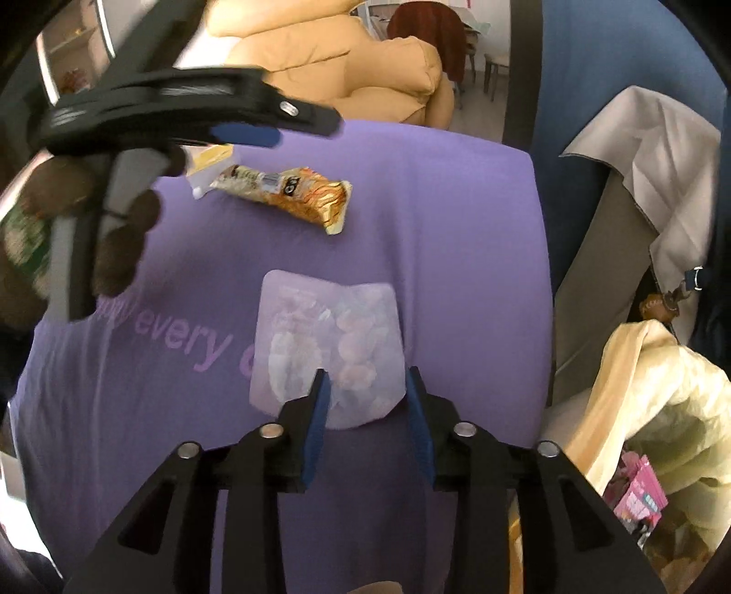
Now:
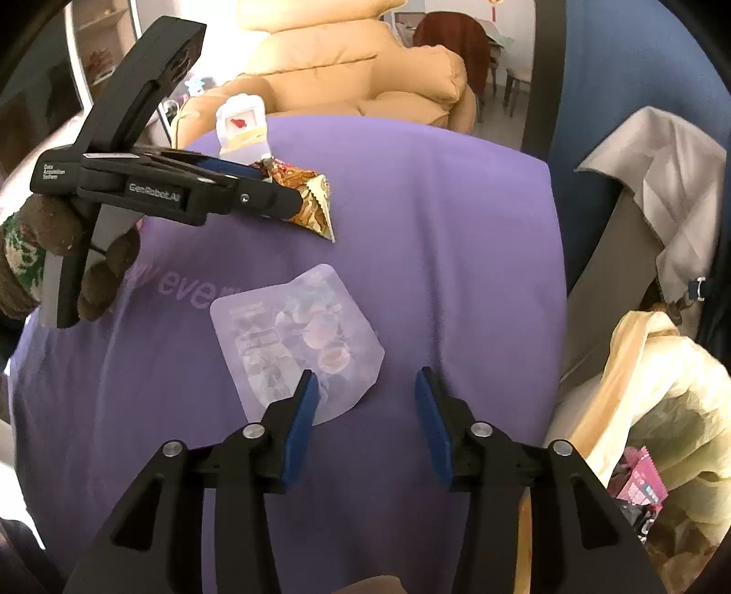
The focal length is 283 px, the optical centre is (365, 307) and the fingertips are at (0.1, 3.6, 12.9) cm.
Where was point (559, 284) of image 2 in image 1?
[545, 283]
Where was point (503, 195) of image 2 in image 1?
[483, 198]
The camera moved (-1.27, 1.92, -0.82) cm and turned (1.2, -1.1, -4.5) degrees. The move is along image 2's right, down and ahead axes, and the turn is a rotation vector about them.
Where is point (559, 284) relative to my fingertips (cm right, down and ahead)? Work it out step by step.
Match in image 1: (545, 283)
Lens distortion: too large to triangulate
Estimated depth: about 15.2 cm
Right of the camera: about 12.6 cm
Down from the camera: about -1.5 cm
Offset = (right, down, depth) - fingertips = (12.6, -1.5, 15.2) - (0.1, 3.6, 12.9) = (12.5, -5.1, 2.3) cm
Between the fingers? no
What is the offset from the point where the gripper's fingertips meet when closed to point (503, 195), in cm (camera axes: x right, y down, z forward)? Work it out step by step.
Match in image 1: (483, 198)
Lens distortion: too large to triangulate
Estimated depth: about 20.5 cm
Right of the camera: about 11.7 cm
Down from the camera: about -9.4 cm
Offset = (right, down, depth) - fingertips = (11.7, -9.4, 20.5) - (0.1, 3.6, 12.9) = (11.6, -13.0, 7.6) cm
Between the fingers? no
